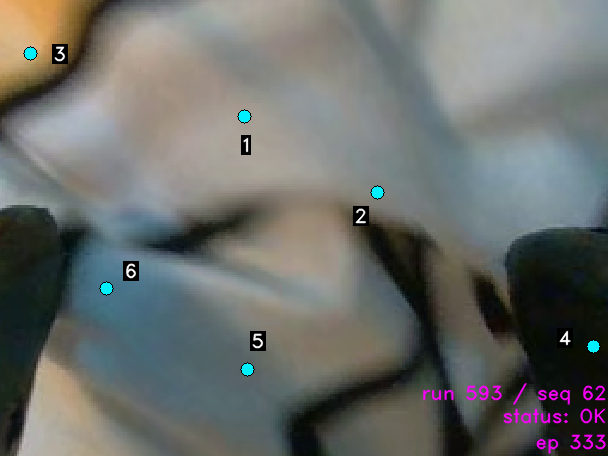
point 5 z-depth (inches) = 4.1
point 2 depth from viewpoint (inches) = 4.1
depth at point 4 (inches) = 3.2
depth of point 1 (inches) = 3.9
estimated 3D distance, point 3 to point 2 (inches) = 2.1
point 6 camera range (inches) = 4.0
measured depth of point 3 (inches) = 3.8
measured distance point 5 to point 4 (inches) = 1.8
